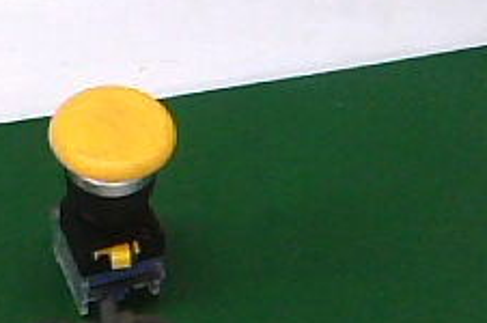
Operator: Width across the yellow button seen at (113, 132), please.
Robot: 0.037 m.
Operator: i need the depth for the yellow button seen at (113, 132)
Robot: 0.310 m.
